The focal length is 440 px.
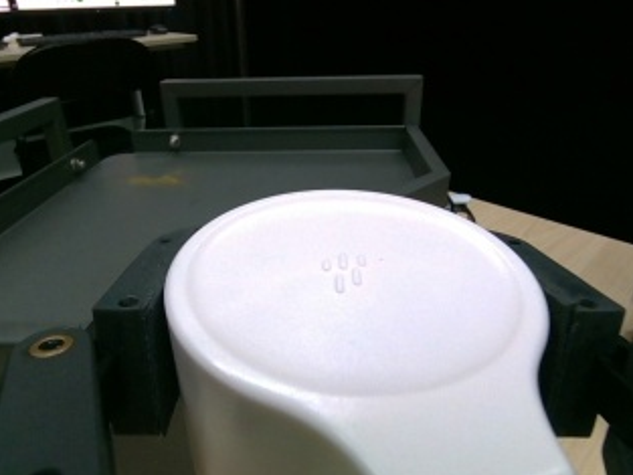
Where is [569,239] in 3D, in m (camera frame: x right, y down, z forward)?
(0.280, 0.002, 0.500)

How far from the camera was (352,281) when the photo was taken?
0.079 metres

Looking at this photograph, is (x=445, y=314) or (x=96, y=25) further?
(x=96, y=25)

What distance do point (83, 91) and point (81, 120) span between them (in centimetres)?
67.9

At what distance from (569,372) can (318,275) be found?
0.153ft

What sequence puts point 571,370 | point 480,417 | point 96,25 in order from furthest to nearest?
point 96,25
point 571,370
point 480,417

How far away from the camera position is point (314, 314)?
7.2 cm

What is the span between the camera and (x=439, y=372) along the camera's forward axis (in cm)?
6.2

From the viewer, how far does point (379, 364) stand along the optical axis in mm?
63

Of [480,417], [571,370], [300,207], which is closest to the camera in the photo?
[480,417]

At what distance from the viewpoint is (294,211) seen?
0.099 meters

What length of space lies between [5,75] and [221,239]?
2.088 metres

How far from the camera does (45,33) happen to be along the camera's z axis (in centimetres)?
173.2

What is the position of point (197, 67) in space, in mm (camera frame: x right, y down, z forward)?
(-662, -941, 2398)

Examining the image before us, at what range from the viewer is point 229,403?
2.47 inches

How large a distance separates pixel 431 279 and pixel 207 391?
0.043 m

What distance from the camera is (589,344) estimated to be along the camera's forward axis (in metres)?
0.076

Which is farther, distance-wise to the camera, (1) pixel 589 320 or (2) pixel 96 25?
(2) pixel 96 25

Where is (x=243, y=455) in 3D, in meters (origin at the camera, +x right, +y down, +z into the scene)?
(-0.011, 0.033, 0.066)

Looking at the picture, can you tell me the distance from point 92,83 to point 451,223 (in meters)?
1.553

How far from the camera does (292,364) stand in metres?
0.063

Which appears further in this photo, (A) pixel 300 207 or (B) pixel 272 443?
(A) pixel 300 207

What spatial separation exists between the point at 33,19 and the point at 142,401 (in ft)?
7.039
